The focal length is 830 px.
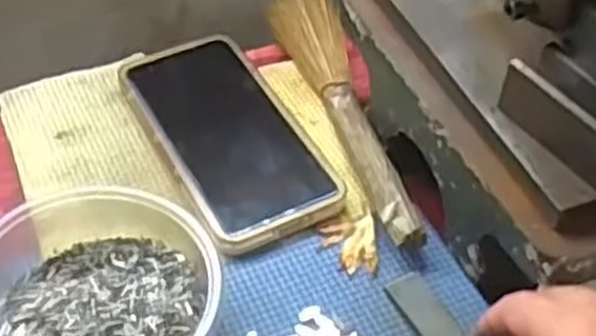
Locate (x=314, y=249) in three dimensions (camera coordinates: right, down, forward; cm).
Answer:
(0.9, 4.2, 43.1)

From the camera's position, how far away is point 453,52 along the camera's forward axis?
1.388 feet

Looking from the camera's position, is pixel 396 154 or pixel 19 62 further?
pixel 19 62

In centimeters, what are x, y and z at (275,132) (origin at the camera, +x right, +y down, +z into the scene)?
(-1.3, -2.0, 47.4)

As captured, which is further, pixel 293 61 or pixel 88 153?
pixel 293 61

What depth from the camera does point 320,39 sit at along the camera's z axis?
53.2 centimetres

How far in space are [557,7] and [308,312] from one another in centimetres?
18.1

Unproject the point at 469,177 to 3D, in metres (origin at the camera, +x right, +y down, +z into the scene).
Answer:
(0.081, 0.004, 0.394)

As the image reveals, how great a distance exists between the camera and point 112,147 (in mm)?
476

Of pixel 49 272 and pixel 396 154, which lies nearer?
pixel 49 272

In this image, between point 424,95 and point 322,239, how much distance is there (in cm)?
9.1

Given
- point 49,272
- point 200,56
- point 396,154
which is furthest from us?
point 200,56

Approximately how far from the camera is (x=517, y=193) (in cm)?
37.4

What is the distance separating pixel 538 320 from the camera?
320 millimetres

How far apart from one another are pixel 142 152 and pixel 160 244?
9.3 cm

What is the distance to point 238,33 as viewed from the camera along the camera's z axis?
70.9 cm

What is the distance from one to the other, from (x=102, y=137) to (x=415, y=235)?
7.55 inches

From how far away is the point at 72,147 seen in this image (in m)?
0.474

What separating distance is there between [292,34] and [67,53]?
0.777ft

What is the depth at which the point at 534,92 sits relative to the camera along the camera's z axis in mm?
370

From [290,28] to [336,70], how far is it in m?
0.051

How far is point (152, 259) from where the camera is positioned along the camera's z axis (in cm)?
39.1

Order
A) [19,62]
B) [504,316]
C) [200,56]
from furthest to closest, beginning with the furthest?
1. [19,62]
2. [200,56]
3. [504,316]
